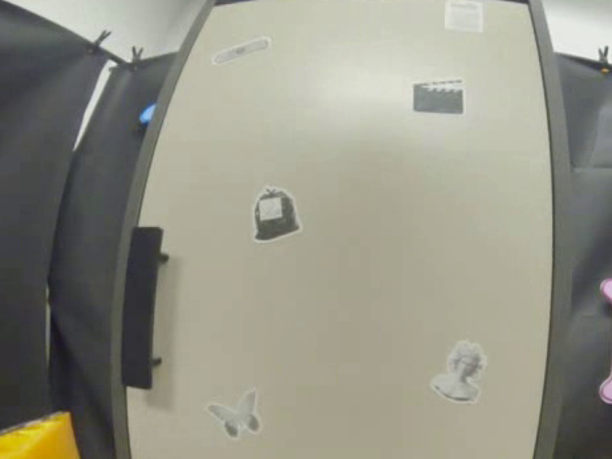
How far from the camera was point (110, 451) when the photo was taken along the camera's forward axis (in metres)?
0.786

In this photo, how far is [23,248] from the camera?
855 millimetres

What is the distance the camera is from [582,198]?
34.32 inches

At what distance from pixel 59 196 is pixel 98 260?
0.234 metres

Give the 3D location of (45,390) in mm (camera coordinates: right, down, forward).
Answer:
(-675, 393, 845)

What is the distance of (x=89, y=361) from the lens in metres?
0.858

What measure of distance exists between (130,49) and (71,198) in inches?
20.00

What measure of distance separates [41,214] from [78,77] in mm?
420

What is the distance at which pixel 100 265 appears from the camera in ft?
2.984

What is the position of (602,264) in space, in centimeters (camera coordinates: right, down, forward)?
(67.7, 5.9, 80.9)

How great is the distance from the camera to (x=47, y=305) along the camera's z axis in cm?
92.0

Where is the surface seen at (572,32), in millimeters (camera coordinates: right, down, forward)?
(818, -831, 1088)

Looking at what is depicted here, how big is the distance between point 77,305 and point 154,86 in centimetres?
63.8

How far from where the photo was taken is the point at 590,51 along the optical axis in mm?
1050

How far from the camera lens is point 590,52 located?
1.048m

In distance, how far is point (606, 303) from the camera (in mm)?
777
